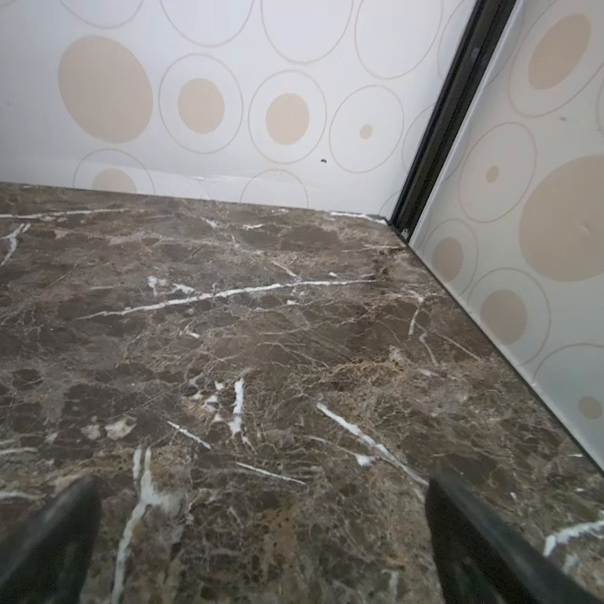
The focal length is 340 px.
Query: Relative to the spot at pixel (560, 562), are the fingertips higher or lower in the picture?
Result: Higher.
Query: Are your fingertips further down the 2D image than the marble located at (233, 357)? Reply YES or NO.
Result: YES.
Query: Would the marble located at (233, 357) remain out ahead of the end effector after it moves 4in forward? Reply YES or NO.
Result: YES.
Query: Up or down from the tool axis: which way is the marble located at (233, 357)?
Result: Down.
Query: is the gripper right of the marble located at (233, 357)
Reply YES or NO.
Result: YES.
